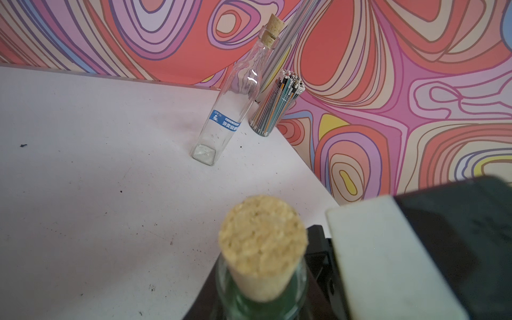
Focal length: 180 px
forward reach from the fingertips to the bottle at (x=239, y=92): 237 mm
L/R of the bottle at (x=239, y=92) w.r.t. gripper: Left
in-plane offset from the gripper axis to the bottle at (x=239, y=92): Left by 29 mm, then up by 45 mm
